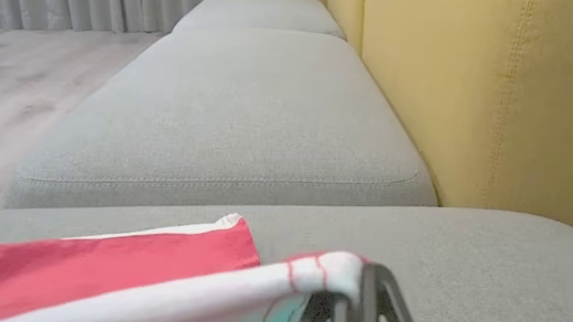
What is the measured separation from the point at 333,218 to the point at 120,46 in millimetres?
3007

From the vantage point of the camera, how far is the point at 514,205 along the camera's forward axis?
2.126 ft

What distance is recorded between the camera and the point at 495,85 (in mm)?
627

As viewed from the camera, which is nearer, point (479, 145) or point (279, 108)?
point (479, 145)

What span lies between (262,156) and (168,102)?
0.758ft

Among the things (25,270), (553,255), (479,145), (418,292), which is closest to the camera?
(25,270)

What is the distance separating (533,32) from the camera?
58.6cm

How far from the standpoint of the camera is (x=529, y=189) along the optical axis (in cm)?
63.6

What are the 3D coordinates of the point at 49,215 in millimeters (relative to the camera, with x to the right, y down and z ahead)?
(-211, 50, 509)

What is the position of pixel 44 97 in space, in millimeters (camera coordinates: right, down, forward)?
(-931, -236, 2275)

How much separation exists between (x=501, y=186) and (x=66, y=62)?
2.663 metres

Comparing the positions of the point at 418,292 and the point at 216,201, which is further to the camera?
the point at 216,201

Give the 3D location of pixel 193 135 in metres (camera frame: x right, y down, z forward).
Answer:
(-0.124, -0.033, 0.770)

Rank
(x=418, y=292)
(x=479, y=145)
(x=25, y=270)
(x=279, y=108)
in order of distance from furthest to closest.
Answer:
(x=279, y=108) → (x=479, y=145) → (x=418, y=292) → (x=25, y=270)

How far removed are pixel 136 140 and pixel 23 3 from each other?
133.96 inches

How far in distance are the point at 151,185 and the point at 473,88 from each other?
41.3 cm

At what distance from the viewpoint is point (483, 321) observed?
13.78 inches

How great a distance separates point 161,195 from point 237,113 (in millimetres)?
200

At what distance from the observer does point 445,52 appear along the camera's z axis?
2.579 ft

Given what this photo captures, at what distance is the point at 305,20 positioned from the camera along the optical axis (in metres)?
1.908

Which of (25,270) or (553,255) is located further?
(553,255)

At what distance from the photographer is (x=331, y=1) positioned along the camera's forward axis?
96.03 inches

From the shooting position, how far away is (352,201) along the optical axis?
69.6cm
